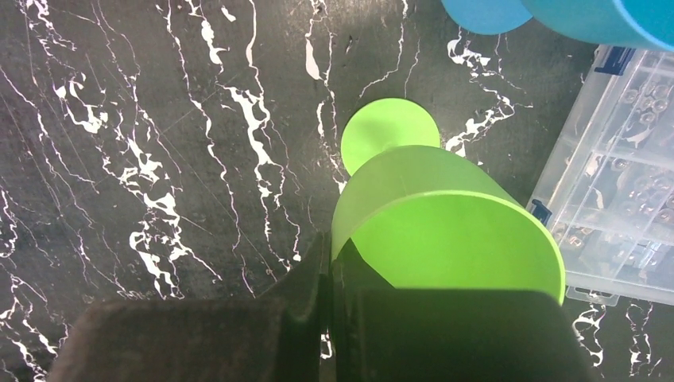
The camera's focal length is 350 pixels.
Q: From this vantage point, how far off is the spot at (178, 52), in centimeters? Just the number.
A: 24.5
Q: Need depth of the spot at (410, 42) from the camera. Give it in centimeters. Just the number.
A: 23.4
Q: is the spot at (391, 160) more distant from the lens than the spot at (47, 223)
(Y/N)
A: N
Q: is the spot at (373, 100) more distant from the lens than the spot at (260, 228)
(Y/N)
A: N
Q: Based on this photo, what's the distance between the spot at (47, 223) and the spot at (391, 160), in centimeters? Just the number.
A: 34.1
